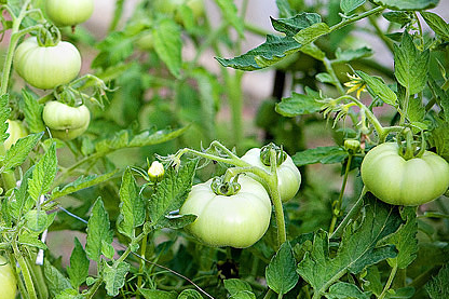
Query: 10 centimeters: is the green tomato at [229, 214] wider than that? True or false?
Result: False
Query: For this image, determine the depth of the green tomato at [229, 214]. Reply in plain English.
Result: Looks like 75.9 centimeters.
